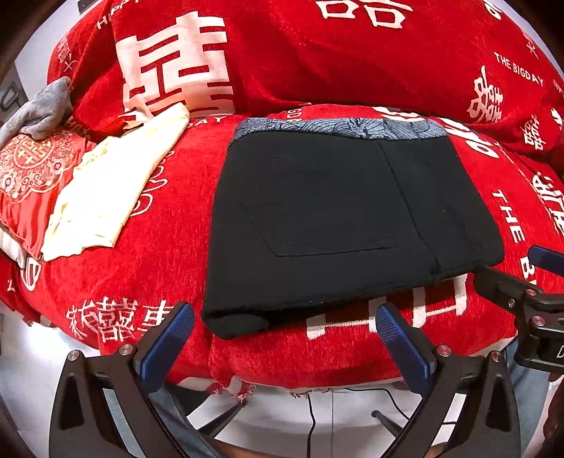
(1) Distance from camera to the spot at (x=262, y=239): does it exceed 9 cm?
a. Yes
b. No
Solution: a
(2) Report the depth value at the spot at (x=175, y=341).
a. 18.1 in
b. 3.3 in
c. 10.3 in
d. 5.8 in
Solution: b
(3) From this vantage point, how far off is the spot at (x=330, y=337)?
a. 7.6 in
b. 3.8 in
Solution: a
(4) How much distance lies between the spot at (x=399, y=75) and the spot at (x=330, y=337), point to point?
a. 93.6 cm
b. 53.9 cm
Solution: b
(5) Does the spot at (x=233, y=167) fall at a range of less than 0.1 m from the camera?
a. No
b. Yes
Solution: a
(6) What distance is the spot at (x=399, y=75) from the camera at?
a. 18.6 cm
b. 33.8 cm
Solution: b
